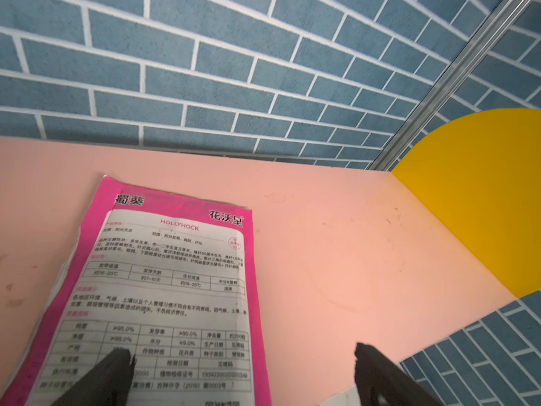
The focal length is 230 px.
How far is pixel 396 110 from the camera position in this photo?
0.610m

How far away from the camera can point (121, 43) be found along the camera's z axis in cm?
27.3

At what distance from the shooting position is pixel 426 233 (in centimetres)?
30.8

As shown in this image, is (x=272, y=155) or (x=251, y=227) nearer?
(x=251, y=227)

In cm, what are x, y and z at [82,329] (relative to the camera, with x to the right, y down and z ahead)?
(-8.4, 5.3, 9.3)

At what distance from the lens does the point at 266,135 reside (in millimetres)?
480

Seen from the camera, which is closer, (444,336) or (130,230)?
(130,230)

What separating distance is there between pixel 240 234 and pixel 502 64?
2.192 ft

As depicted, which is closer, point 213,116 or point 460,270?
point 460,270

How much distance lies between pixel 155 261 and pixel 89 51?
0.927 ft

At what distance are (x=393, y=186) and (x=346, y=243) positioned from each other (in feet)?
0.597

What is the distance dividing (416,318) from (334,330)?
0.087m

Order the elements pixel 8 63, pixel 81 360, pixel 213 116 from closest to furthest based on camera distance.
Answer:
1. pixel 81 360
2. pixel 8 63
3. pixel 213 116

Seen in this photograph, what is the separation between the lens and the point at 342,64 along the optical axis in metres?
0.450

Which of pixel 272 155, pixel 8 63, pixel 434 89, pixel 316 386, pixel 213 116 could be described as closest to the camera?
pixel 316 386

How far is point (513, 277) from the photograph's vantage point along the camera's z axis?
11.45 inches

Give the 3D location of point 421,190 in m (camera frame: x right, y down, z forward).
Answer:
(0.212, -0.015, 0.366)

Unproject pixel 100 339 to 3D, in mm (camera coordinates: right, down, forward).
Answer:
(-76, 57, 93)

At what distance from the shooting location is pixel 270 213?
20.7 cm

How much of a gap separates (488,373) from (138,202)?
795mm

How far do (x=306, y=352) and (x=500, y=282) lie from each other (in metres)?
0.289

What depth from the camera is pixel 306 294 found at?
165 millimetres

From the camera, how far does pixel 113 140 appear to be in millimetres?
343
